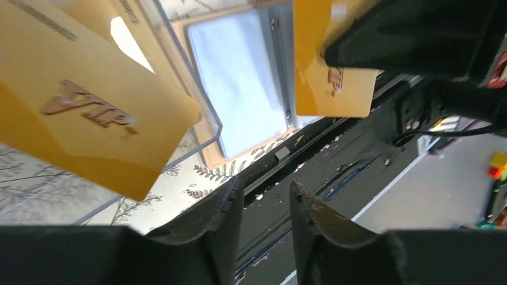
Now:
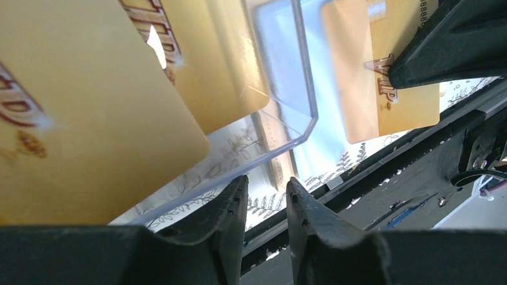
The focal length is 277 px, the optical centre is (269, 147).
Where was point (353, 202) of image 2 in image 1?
[299, 166]
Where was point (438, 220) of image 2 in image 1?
[391, 179]
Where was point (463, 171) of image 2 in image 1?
[401, 133]
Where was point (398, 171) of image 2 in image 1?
[336, 138]
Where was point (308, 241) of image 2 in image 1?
on the gripper
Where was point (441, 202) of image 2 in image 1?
[386, 162]
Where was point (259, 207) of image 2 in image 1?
[215, 174]
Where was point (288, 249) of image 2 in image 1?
[248, 209]
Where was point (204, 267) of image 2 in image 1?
on the gripper
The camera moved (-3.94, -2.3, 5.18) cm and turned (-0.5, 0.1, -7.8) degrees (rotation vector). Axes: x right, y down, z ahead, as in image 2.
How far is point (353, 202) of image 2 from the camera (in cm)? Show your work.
Match in image 1: (299, 166)
Lens distortion: small
Without the rotation = (299, 166) rotated by (0.5, -0.1, 7.8) degrees = (296, 167)
Parallax in x = 296 - 353 = -57 px
Pixels from centre = 296 - 269 = 27 px
Depth = (focal length * move right - pixels from centre * move ahead) / parallax = (277 * (-3.94) - 27 * 5.18) / (-57) = (-1091.38 - 139.86) / (-57) = -1231.24 / (-57) = 21.6 cm
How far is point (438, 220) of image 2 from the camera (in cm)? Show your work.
Match in image 1: (391, 179)
Lens distortion: small
Without the rotation = (391, 179) rotated by (0.5, -0.1, 7.8) degrees = (385, 193)
Parallax in x = 385 - 438 = -53 px
Pixels from centre = 385 - 269 = 116 px
Depth = (focal length * move right - pixels from centre * move ahead) / parallax = (277 * (-3.94) - 116 * 5.18) / (-53) = (-1091.38 - 600.88) / (-53) = -1692.26 / (-53) = 31.9 cm
